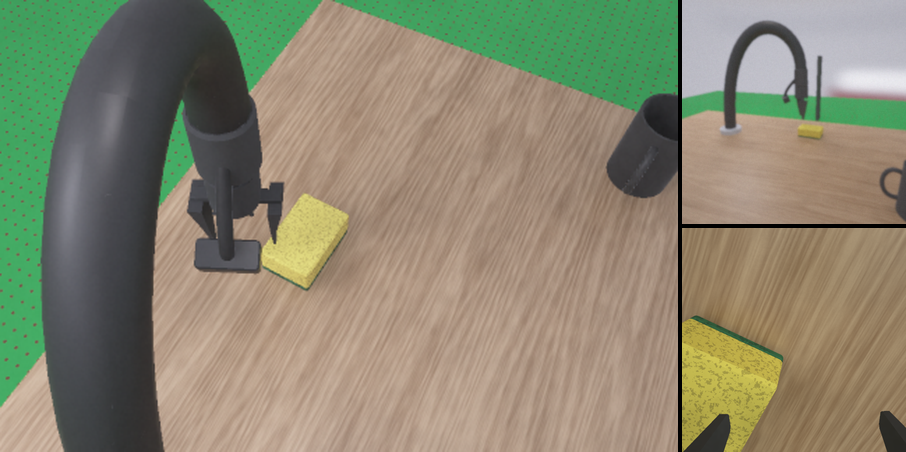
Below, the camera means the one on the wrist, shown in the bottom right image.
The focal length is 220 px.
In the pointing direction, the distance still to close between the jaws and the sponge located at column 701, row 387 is 0.024 m.
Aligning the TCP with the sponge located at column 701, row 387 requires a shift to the left.
